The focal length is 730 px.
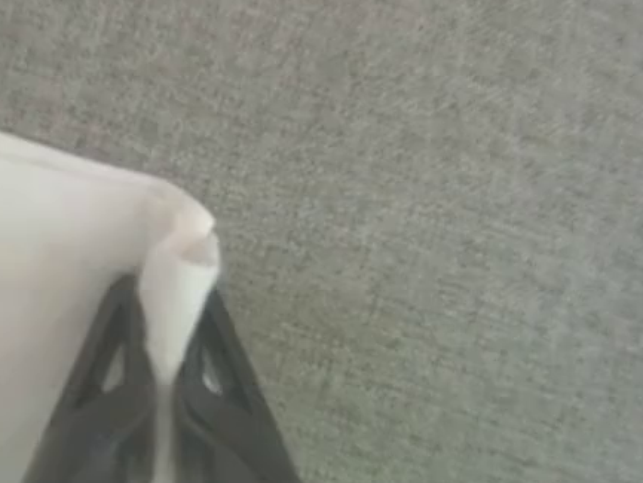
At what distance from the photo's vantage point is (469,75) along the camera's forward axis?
0.389 feet

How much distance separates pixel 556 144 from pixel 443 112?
0.71 inches

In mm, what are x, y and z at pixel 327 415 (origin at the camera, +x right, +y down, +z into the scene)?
(0, 25, 110)

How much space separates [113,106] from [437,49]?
5.0cm

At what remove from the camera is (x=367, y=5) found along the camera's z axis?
115mm

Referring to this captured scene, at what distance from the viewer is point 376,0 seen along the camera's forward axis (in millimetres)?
115

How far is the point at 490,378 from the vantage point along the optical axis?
0.12 meters

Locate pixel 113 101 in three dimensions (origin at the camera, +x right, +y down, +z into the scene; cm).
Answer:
(-3.0, -2.1, 10.5)

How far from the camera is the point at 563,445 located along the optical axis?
0.12m

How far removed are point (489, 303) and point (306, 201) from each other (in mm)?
31

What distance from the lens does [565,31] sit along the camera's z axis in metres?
0.12

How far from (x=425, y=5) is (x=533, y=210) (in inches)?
1.38

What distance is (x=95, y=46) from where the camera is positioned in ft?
0.34

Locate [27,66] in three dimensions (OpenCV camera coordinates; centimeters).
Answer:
(-4.3, -2.6, 10.2)

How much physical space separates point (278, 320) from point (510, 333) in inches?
1.37

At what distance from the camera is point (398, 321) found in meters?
0.12

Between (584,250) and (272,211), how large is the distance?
0.05 meters

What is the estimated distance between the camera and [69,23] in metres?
0.10
